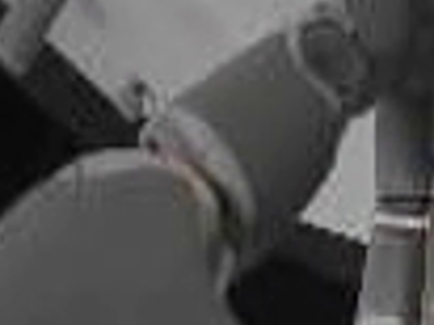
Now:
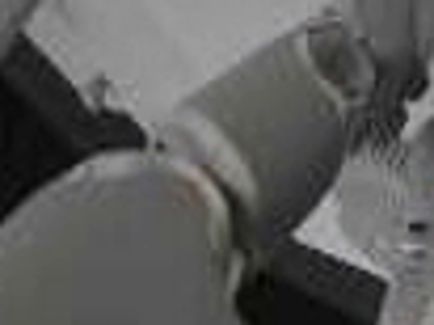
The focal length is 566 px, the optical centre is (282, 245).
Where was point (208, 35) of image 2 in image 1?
[266, 21]
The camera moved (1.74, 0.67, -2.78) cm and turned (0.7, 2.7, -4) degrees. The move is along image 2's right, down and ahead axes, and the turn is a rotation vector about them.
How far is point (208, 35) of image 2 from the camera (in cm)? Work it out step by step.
Match in image 1: (266, 21)
Lens distortion: too large to triangulate
Depth ≈ 19.7 cm
